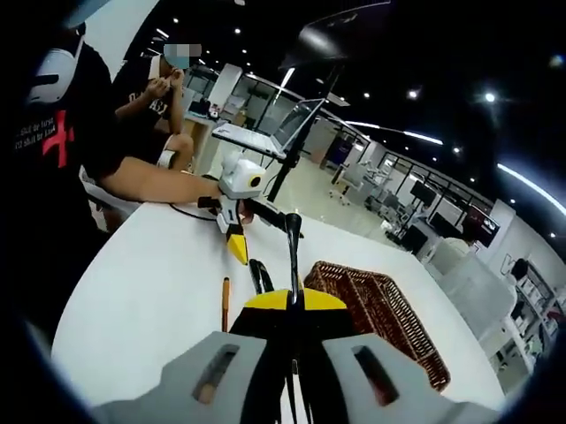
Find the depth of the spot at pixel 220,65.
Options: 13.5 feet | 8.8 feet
13.5 feet
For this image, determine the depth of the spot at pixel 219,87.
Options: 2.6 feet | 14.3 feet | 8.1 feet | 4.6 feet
14.3 feet
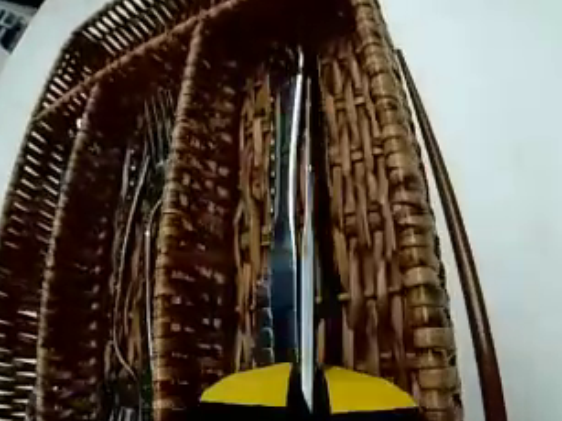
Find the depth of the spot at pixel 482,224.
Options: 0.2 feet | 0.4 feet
0.4 feet
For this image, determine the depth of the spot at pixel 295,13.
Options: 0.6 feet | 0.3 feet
0.6 feet
